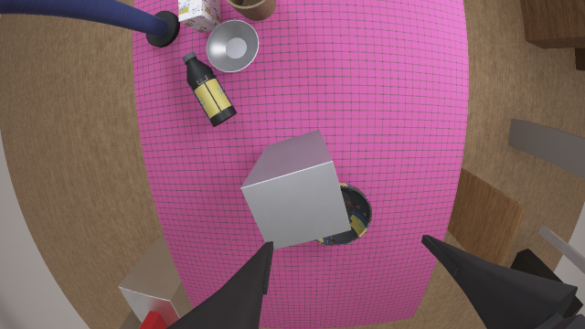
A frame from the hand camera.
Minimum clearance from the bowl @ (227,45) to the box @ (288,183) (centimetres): 17
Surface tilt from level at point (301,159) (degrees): 90
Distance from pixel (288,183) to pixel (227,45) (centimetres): 35
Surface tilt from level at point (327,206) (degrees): 0
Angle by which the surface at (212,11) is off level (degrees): 90
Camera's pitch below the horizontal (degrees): 72
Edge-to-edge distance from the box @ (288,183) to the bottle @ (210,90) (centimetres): 10
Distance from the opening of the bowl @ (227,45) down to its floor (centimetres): 3
